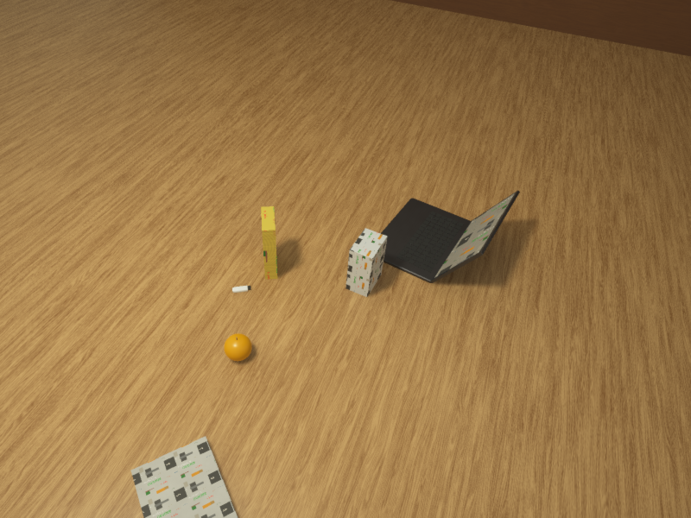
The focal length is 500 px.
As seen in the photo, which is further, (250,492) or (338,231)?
(338,231)

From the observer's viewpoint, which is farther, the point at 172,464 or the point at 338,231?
the point at 338,231

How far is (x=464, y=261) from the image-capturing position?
1324 mm

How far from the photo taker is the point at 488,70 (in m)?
2.518

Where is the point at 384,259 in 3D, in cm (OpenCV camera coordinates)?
(11.5, 0.1, 147.4)

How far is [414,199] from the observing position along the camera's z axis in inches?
66.54

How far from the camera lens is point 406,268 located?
1.452 metres

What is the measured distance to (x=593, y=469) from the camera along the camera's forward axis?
42.20 inches

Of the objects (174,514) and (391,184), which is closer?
(174,514)

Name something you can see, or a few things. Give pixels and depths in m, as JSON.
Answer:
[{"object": "box", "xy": [269, 242], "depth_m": 1.305}, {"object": "laptop", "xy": [439, 238], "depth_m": 1.556}]

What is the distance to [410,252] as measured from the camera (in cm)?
150.1

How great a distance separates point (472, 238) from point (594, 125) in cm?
114.9

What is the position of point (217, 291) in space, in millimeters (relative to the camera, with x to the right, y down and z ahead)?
(-348, 88, 1359)

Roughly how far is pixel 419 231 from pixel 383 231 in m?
0.112

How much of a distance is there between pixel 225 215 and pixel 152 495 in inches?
33.93

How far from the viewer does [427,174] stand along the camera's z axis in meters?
1.823

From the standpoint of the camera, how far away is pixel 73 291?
132.7cm

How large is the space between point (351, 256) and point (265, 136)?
84.6 cm
